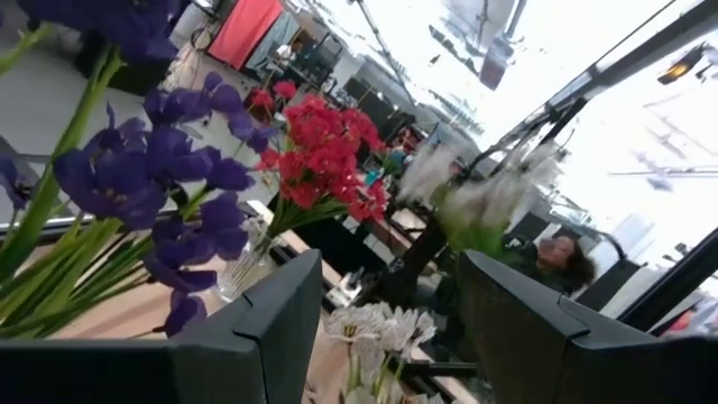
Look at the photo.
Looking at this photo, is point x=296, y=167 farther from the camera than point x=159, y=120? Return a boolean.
true
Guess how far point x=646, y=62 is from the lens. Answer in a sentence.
Seen from the camera, point x=646, y=62 lies at a depth of 1.81 m.
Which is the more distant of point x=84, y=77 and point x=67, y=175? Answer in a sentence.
Of point x=84, y=77 and point x=67, y=175, the camera is farther from point x=84, y=77.
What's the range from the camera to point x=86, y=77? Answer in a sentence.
Measured from the camera, point x=86, y=77 is 2.95 m away.
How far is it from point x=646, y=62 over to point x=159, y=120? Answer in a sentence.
The direct distance between point x=646, y=62 and point x=159, y=120 works out to 2.34 m.
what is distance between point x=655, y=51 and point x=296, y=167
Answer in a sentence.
The direct distance between point x=655, y=51 and point x=296, y=167 works out to 2.04 m.
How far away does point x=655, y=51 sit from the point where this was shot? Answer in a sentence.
From the viewpoint of this photo, point x=655, y=51 is 1.70 m away.
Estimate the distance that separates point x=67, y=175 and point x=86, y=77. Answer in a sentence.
The Euclidean distance from point x=67, y=175 to point x=86, y=77 measures 3.71 m.
